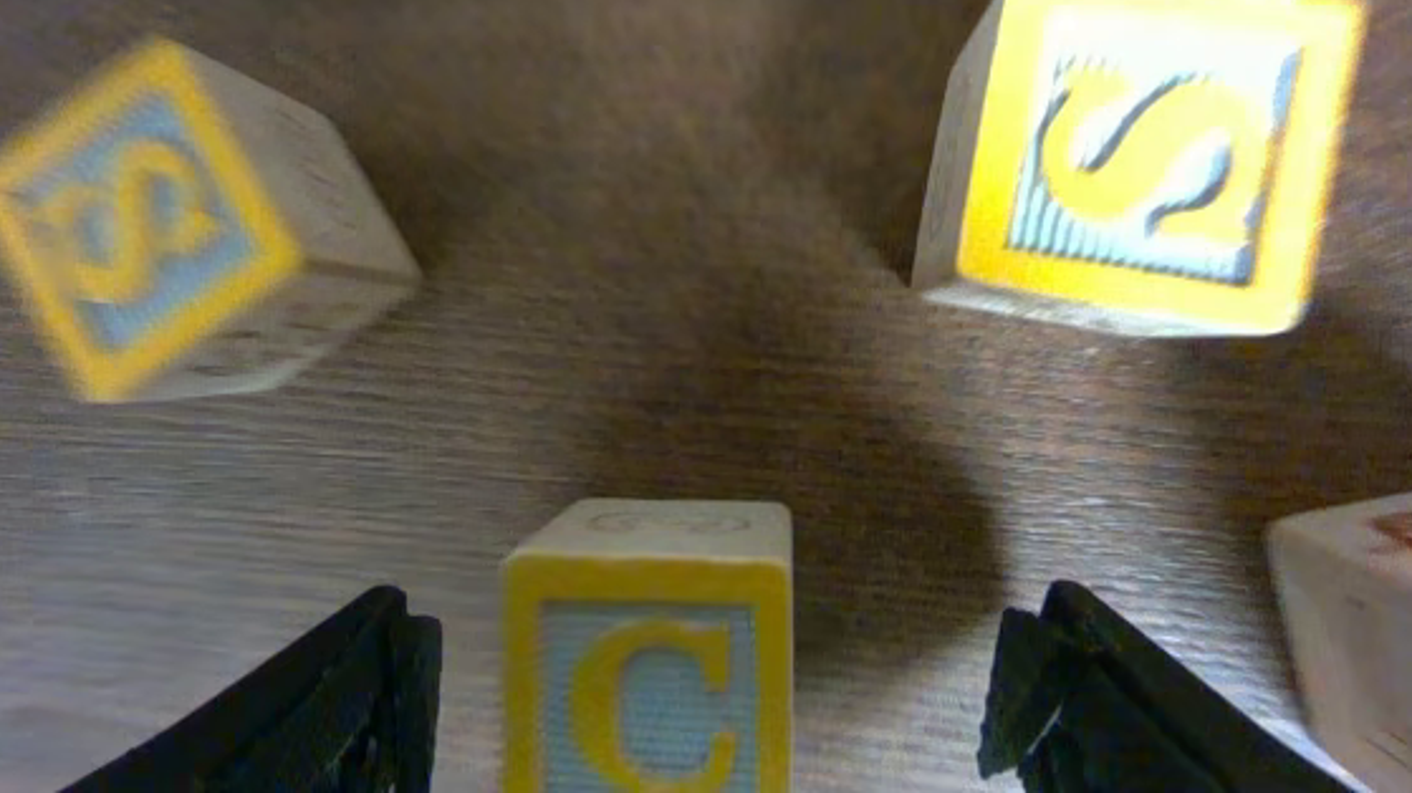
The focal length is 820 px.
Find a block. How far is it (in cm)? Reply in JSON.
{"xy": [193, 238], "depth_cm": 9.4}
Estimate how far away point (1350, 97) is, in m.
0.108
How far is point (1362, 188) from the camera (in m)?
0.107
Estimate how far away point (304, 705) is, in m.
0.064
